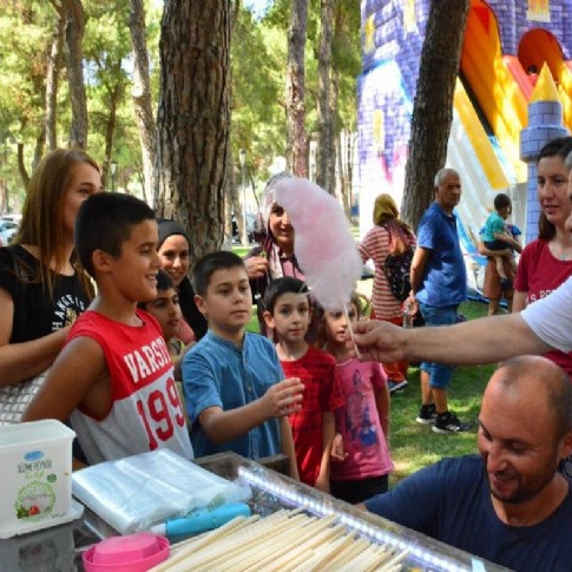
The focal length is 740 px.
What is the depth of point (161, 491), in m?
1.62
